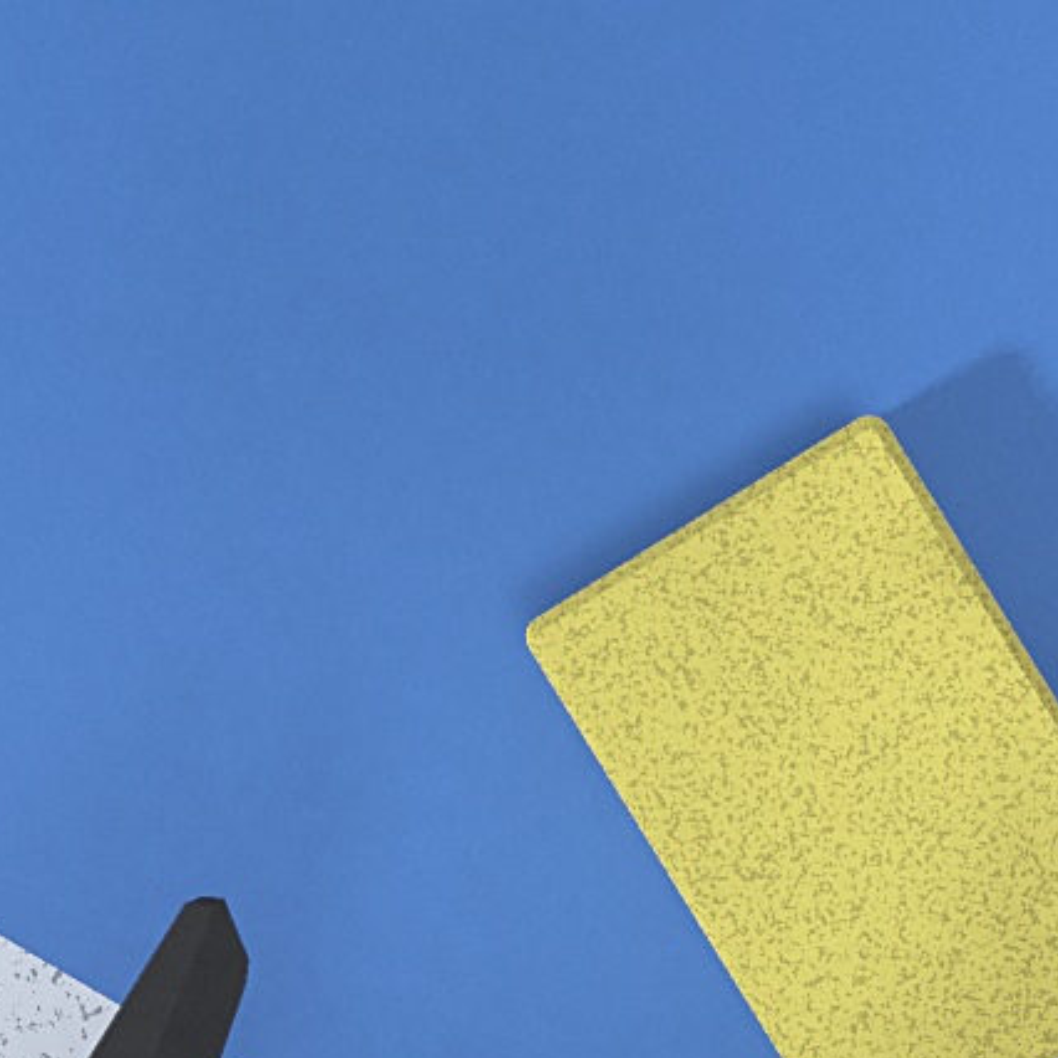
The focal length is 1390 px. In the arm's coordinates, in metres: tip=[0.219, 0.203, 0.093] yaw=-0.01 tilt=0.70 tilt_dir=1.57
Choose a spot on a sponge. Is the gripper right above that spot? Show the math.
Sponge: pixel (868, 793)
Spot straight below the gripper: (782, 801)
Offset right in the picture ≈ 0.012 m
Offset up in the picture ≈ 0.001 m
Picture right, in the arm's axes = (cos(yaw), sin(yaw)) = (cos(-0.01), sin(-0.01)) = (1.000, -0.010)
Picture up, in the arm's axes = (-sin(yaw), cos(yaw)) = (0.010, 1.000)
Move = offset right · picture right + offset up · picture up = 0.012 · (1.000, -0.010) + 0.001 · (0.010, 1.000) = (0.012, 0.001) m
Target = tip + move = (0.219, 0.203) + (0.012, 0.001) = (0.231, 0.204) m
Length of the move = √(0.012² + 0.001²) = 0.012 m
Lined up (within 0.02 m)? 0.012 < 0.02, so yes
